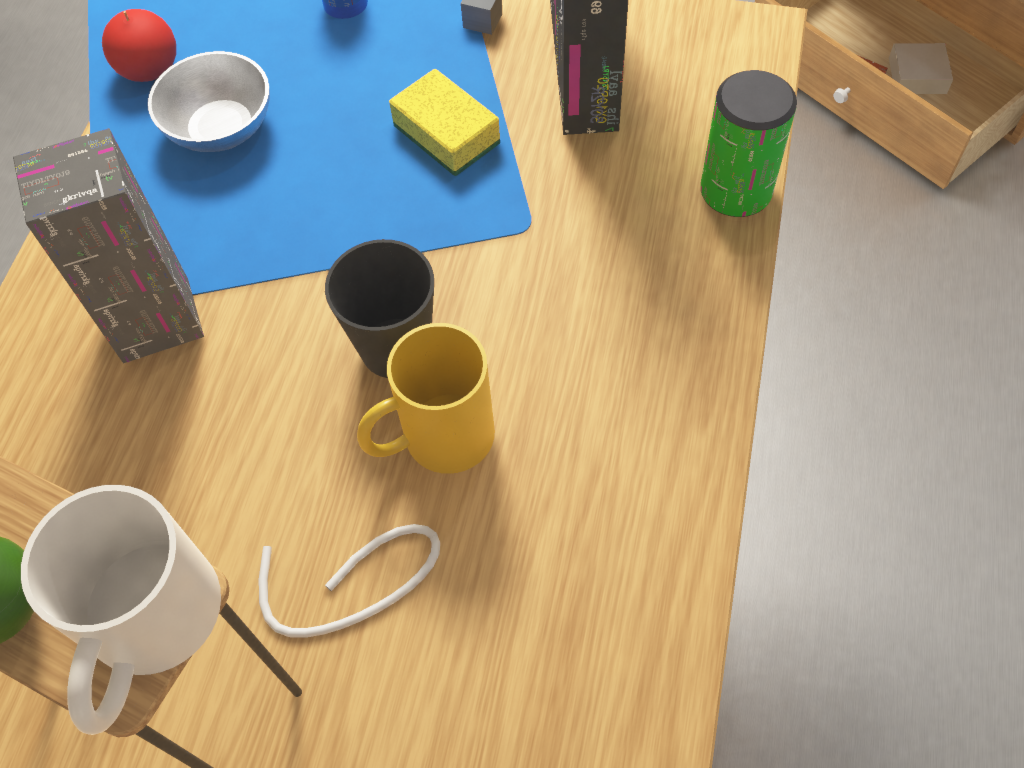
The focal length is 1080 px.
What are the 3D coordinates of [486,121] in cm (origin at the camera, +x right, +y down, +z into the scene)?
(-2.4, -24.2, 99.7)

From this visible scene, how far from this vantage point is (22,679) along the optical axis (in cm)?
54.1

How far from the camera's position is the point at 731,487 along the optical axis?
0.851m

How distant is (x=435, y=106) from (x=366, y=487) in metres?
0.374

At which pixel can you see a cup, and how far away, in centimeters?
(380, 296), 91.0 centimeters

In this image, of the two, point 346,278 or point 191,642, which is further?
point 346,278

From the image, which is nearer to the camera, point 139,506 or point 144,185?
point 139,506

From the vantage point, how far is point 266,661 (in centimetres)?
69.9

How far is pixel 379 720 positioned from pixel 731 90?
569 millimetres

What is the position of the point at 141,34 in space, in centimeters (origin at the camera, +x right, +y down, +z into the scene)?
(-35.5, -33.5, 103.5)

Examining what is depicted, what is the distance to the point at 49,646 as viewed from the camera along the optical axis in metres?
0.548

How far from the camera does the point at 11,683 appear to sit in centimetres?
79.7

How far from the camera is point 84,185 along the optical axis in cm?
76.9

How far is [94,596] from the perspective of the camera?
55.6 cm

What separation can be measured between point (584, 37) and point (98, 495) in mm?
604

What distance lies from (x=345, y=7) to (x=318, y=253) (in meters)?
0.300

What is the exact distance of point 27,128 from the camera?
2.177 metres

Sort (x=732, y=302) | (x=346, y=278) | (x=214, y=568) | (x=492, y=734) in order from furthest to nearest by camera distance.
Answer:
(x=732, y=302), (x=346, y=278), (x=492, y=734), (x=214, y=568)

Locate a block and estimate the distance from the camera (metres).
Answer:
(481, 15), 1.083 metres
